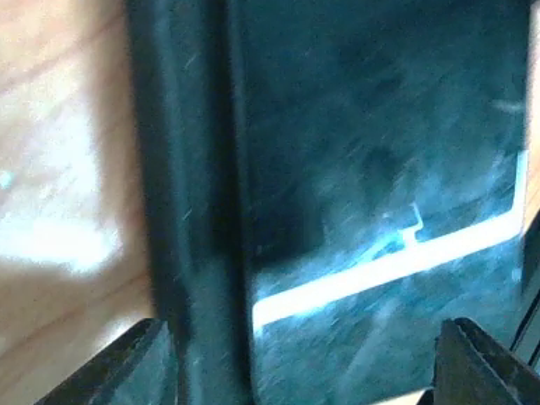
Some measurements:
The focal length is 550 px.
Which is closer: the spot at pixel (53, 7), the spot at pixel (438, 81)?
The spot at pixel (53, 7).
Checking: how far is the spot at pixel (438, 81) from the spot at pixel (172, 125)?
Approx. 56 mm.
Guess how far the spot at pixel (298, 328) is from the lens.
Approx. 116 mm.
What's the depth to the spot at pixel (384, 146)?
Approx. 110 mm.
